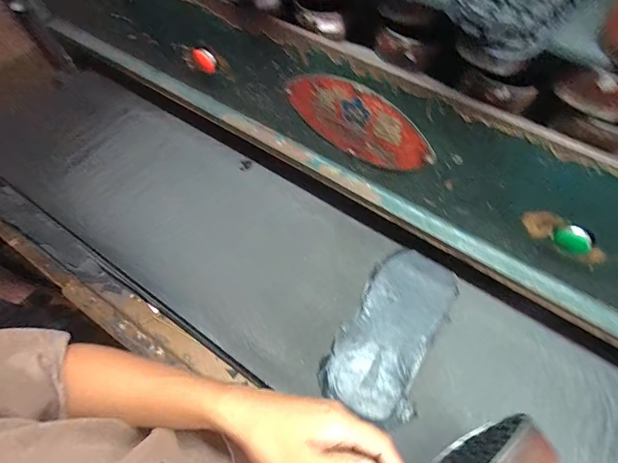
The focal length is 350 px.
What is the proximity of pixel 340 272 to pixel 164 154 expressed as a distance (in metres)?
0.45

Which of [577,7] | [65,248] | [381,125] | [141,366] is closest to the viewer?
[577,7]

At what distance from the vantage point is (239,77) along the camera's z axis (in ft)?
1.93

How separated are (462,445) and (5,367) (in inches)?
18.65

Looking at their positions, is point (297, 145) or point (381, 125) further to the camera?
point (297, 145)

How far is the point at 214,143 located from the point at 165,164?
112mm

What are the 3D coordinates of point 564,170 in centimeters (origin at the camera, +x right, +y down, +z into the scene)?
(27.2, -6.5, 37.2)

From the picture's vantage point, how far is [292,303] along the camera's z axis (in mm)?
605

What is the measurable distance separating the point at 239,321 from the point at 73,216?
1.365 feet

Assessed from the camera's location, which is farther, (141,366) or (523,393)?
(523,393)

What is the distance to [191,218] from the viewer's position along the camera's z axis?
27.23 inches

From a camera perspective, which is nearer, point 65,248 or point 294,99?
point 294,99

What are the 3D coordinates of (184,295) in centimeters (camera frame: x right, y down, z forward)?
(-21.8, 11.2, 61.3)

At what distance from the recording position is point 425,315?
573 mm

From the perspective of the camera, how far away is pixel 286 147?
62.3cm

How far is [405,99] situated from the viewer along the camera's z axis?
0.42 m

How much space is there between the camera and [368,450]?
289 mm

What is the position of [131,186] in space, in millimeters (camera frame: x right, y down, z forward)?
(-363, -91, 714)

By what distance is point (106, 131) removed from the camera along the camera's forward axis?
0.78 metres

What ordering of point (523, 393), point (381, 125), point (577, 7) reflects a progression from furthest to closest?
point (523, 393)
point (381, 125)
point (577, 7)

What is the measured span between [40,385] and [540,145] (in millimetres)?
541

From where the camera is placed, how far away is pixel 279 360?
1.814ft

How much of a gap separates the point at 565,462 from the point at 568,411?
0.220 feet
